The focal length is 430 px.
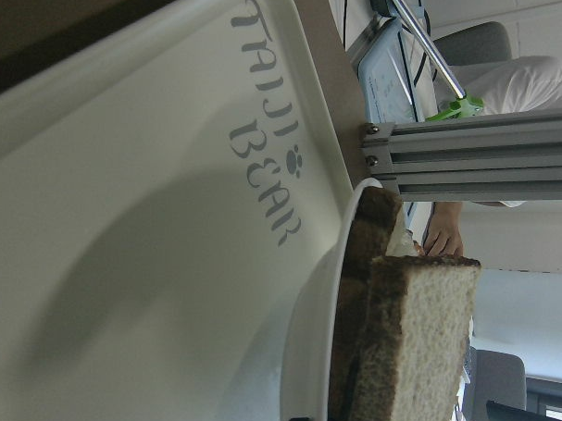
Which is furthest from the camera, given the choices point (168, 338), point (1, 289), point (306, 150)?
point (306, 150)

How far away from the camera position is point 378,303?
151 mm

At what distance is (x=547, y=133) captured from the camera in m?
0.280

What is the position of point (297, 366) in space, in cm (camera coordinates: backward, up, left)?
(-16.9, -6.2, -0.7)

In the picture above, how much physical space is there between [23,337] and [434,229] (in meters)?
0.899

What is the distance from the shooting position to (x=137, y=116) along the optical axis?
160 millimetres

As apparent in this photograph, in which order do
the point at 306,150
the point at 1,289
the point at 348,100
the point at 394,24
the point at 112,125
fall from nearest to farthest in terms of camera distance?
the point at 1,289 → the point at 112,125 → the point at 306,150 → the point at 348,100 → the point at 394,24

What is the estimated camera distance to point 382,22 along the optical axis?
0.697 metres

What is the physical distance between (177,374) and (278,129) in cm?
13.7

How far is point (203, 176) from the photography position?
190 mm

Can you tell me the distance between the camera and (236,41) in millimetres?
210

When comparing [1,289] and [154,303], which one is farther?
[154,303]

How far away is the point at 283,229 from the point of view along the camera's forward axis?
0.247 metres

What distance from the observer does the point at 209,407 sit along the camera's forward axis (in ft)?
0.626

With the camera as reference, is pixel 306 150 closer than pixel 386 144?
Yes

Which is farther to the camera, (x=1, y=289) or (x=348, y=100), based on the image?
(x=348, y=100)

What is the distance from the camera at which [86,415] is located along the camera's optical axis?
0.456ft

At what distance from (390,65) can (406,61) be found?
0.281ft

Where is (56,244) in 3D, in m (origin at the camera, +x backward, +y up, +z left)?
(-0.133, -0.011, 0.069)

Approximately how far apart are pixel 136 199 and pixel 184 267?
37 millimetres

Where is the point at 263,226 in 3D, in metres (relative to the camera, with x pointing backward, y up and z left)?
(-0.229, -0.008, 0.009)

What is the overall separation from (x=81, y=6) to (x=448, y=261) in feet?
0.519

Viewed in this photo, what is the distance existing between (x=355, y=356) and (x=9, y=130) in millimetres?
132
